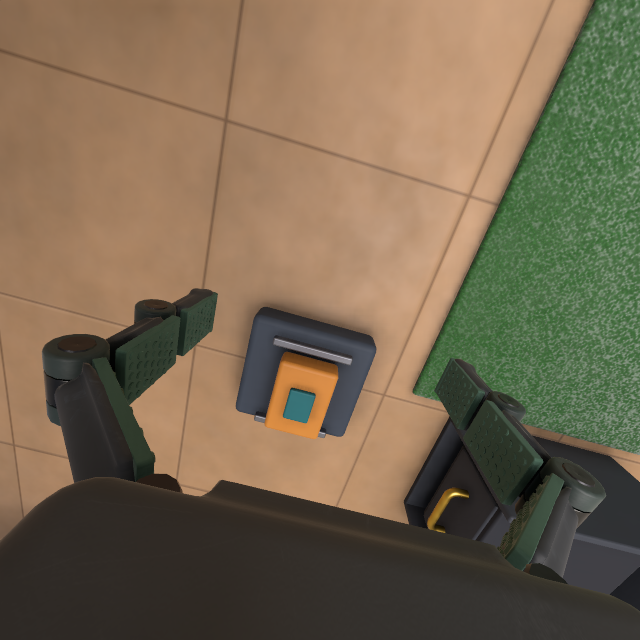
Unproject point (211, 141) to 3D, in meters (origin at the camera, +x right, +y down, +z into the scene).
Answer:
(-0.137, -0.226, 0.364)

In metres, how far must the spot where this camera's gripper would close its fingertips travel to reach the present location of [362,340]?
0.247

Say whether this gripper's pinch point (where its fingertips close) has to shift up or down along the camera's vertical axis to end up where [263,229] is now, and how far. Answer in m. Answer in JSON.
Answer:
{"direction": "up", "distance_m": 0.139}

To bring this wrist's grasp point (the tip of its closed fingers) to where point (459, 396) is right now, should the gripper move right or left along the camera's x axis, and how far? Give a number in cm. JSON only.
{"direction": "right", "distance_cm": 6.7}

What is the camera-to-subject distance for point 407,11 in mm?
313

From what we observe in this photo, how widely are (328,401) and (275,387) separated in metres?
0.073

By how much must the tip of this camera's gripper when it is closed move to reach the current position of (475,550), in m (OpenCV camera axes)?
(0.021, 0.026, -0.119)

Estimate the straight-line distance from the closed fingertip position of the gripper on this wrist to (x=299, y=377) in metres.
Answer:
0.216

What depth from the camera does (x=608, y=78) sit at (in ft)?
1.036

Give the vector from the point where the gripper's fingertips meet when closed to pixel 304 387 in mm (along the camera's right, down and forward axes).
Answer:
(-27, 75, 210)

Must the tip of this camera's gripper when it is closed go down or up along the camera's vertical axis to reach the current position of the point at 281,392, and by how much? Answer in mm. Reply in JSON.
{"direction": "down", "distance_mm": 83}

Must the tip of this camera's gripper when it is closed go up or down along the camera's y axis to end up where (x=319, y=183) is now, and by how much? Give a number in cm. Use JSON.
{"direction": "up", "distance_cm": 19.2}

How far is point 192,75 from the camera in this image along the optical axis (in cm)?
34.1

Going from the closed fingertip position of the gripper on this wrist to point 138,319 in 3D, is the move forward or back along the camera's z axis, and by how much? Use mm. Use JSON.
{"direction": "back", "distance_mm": 50}

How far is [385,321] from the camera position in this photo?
0.438m

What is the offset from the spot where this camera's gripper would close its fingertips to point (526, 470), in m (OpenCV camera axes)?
(0.067, 0.040, -0.067)

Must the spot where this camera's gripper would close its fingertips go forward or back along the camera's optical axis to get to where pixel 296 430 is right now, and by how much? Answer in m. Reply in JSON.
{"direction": "forward", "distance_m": 0.235}

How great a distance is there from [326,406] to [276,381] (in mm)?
76

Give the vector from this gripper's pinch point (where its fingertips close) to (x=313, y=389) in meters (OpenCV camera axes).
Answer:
(-0.015, 0.078, 0.210)

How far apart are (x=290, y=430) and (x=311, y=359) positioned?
106 mm
